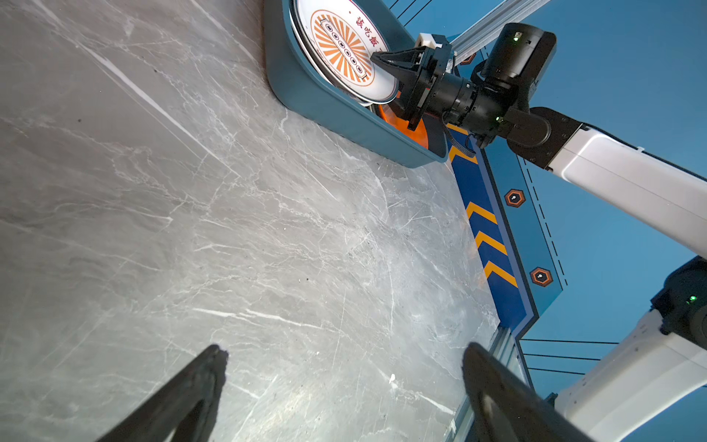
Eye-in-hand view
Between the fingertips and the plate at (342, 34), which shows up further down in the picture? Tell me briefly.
The fingertips are further down in the picture.
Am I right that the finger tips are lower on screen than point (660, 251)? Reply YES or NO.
YES.
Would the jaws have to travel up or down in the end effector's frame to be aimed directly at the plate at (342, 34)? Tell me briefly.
Move the gripper up.
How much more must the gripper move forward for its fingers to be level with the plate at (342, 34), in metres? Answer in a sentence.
In the gripper's forward direction, the gap from the tips to the plate at (342, 34) measures 0.379 metres.
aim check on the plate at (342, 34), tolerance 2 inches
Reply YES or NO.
NO
